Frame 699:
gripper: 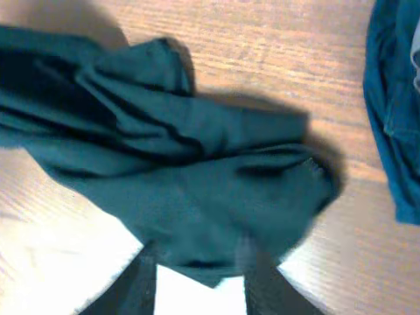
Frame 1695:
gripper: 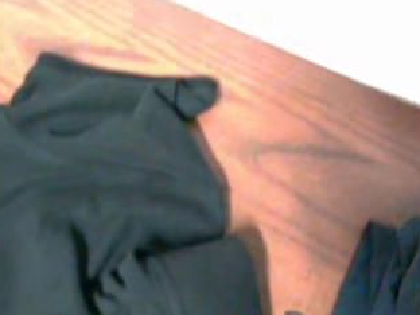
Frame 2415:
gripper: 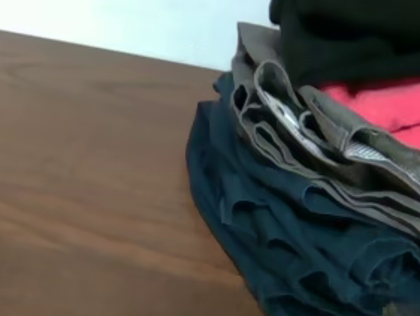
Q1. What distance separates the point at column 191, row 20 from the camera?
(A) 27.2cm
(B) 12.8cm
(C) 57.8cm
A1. C

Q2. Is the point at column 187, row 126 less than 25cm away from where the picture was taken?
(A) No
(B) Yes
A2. A

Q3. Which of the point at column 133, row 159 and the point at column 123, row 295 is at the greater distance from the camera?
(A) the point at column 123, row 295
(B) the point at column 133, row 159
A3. B

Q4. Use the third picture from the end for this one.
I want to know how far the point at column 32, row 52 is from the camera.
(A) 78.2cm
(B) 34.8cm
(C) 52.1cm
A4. B

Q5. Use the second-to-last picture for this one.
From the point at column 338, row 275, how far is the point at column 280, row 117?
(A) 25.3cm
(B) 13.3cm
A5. B

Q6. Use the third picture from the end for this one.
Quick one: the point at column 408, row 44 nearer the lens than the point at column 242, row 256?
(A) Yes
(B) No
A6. A

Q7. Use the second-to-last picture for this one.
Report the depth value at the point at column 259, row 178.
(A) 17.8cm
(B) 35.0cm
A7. B

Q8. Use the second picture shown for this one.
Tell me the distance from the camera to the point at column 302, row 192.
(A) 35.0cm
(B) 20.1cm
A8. A

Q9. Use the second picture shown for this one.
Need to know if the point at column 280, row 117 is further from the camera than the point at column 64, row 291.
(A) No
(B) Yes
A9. B

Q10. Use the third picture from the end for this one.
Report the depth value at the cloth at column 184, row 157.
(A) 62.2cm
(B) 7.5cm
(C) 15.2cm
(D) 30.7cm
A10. D

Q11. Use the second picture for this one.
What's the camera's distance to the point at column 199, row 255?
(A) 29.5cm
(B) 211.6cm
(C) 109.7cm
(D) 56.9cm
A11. A

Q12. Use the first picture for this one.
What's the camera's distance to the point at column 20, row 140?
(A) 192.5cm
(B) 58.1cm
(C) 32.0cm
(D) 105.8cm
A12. C

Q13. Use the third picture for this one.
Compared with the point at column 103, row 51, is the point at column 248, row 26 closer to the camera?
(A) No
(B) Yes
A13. B

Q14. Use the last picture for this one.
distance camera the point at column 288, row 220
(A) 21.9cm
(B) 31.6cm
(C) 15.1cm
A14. B

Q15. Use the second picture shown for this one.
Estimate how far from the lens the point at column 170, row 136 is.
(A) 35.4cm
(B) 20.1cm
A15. A

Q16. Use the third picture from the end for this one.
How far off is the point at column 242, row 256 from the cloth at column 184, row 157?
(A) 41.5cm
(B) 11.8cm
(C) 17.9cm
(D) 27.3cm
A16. B

